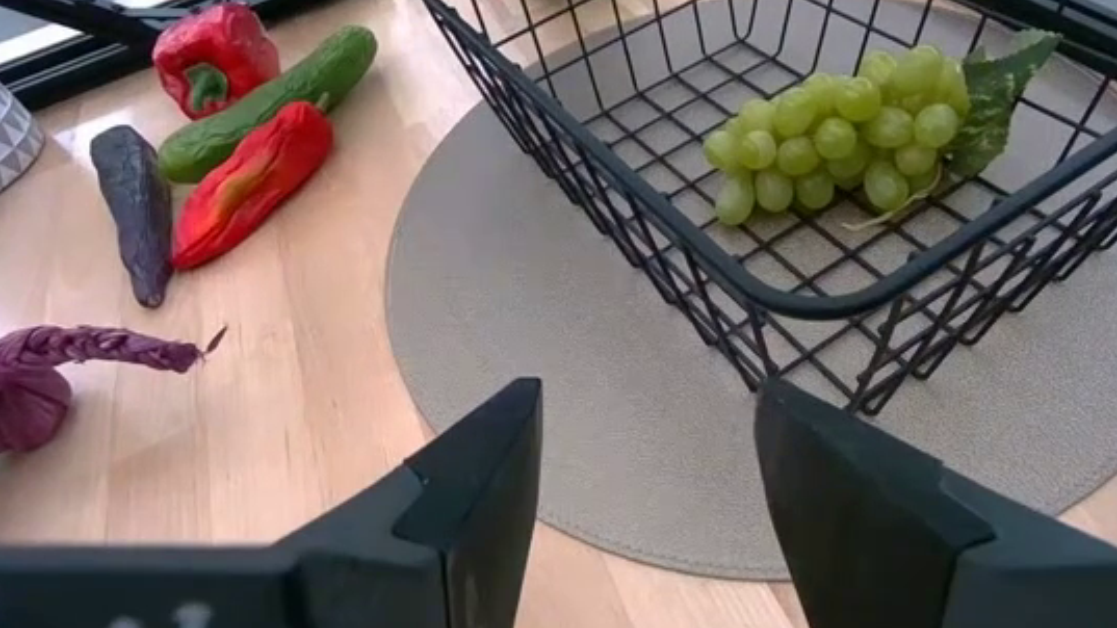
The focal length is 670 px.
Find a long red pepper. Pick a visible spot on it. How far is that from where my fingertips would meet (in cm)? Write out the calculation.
Where the fingertips would meet: pixel (663, 414), depth ≈ 10.9 cm
Long red pepper: pixel (281, 152), depth ≈ 39.1 cm
Ahead = object depth − fingertip depth = 39.1 − 10.9 = 28.2 cm
Right of the fingertips ≈ -19.7 cm
Down from the fingertips ≈ -10.5 cm
Total distance = √(ahead² + right² + down²) = √(28.2² + (-19.7)² + (-10.5)²) = 36.0 cm
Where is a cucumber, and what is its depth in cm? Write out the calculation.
Position in the image: (327, 71)
Opposite edges: (165, 176), (374, 44)
Size in the image = √((374 − 165)² + (176 − 44)²) = 247 px
Actual size ≈ 15.8 cm
Depth = focal length × actual size / size in the image = 670 × 15.8 / 247 = 42.9 cm
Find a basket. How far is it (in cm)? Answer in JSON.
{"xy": [808, 304], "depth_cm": 12.9}
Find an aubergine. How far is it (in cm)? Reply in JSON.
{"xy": [123, 154], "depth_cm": 41.4}
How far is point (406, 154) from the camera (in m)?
0.41
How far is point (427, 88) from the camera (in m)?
0.46
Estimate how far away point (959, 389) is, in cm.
23.7
